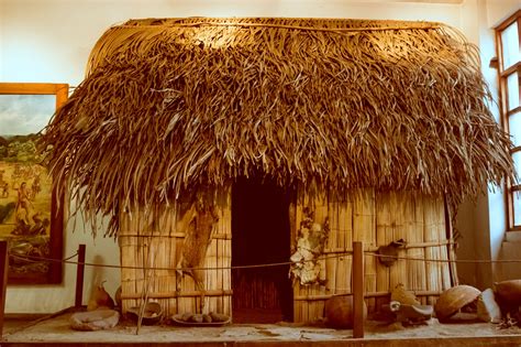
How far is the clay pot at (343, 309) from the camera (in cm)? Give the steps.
Edge pixels: (324, 311), (367, 311)
True size ~ 36.0 cm
Apparent size = 367 - 324 = 43 px
Focal length ~ 530 px
Depth = focal length * true size / apparent size = 530 * 36.0 / 43 = 443.7 cm
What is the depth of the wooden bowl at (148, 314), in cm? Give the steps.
Edge pixels: (127, 317), (162, 307)
True size ~ 31.6 cm
Apparent size = sqrt((162 - 127)**2 + (317 - 307)**2) = 36 px
Depth = focal length * true size / apparent size = 530 * 31.6 / 36 = 465.2 cm
